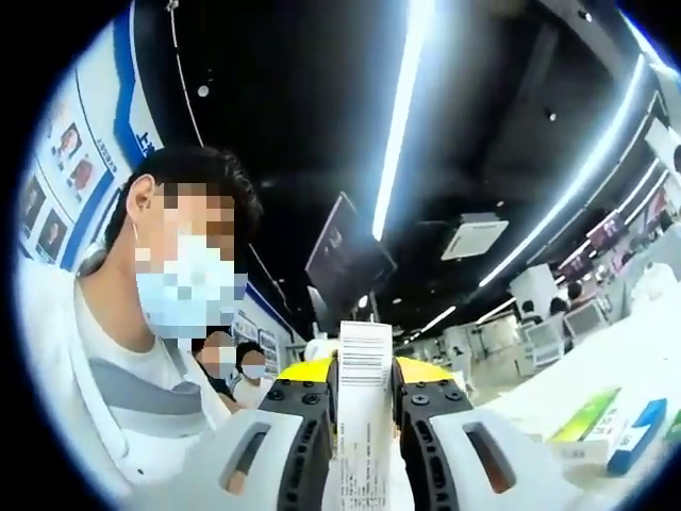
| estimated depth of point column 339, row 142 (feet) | 6.5 |
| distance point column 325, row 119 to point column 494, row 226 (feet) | 9.5 |
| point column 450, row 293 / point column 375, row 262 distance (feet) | 15.3 |
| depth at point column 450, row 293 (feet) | 16.2 |
